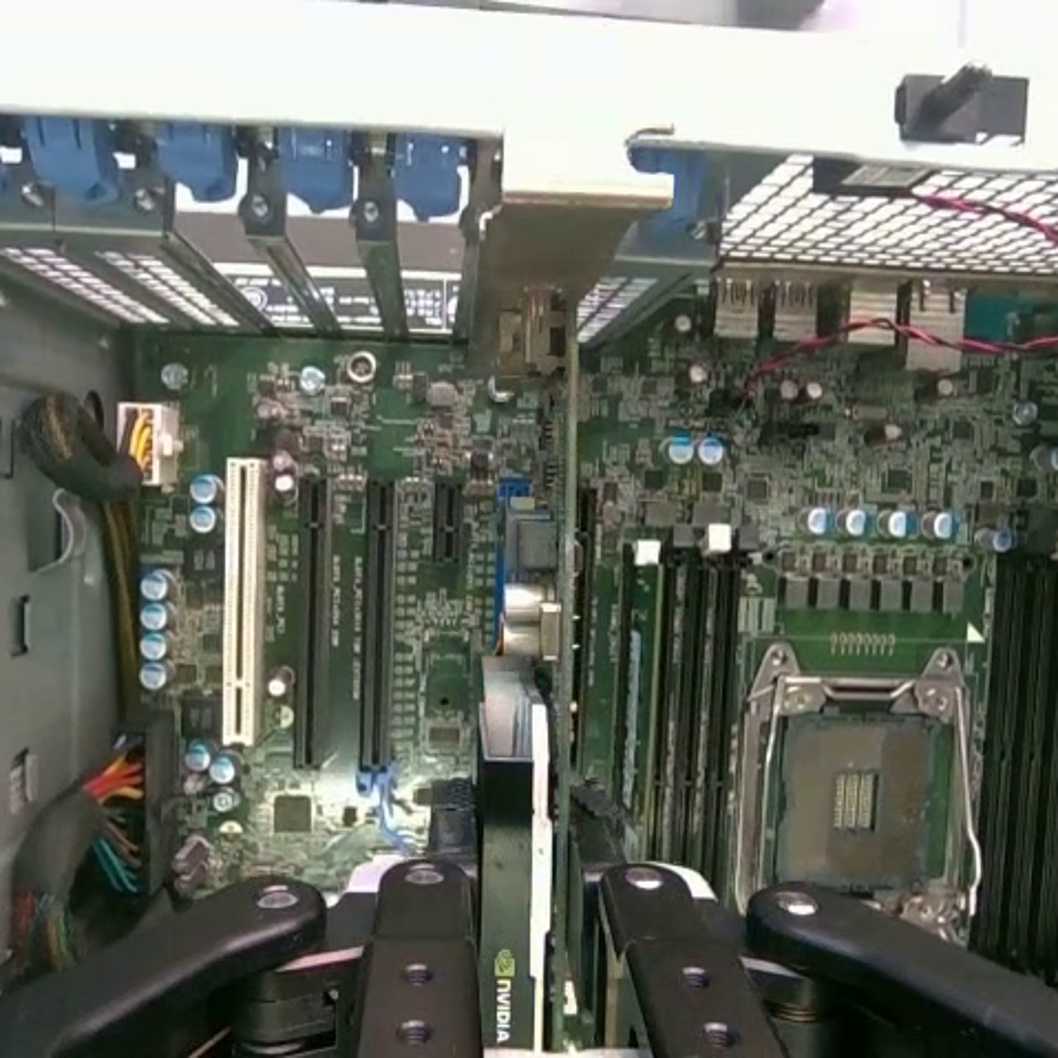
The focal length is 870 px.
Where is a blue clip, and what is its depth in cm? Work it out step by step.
Pixel: (312, 166)
Edge pixels: (283, 171), (352, 171)
Span in pixels = 352 - 283 = 69 px
Real span ≈ 1.1 cm
Depth = focal length * real span / span in pixels = 870 * 1.1 / 69 = 13.9 cm
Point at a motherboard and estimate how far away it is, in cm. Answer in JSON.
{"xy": [434, 440], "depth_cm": 26.6}
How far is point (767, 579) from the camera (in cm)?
27.3
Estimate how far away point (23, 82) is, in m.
0.113
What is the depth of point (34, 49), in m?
0.113
